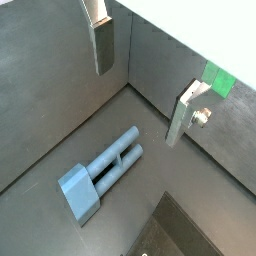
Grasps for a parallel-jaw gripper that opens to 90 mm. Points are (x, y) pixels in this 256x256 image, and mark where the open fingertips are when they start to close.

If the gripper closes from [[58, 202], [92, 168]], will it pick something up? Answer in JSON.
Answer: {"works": true}

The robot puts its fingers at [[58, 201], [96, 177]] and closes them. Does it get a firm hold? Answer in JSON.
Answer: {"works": true}

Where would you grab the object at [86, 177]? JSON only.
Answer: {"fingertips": [[62, 206], [95, 175]]}

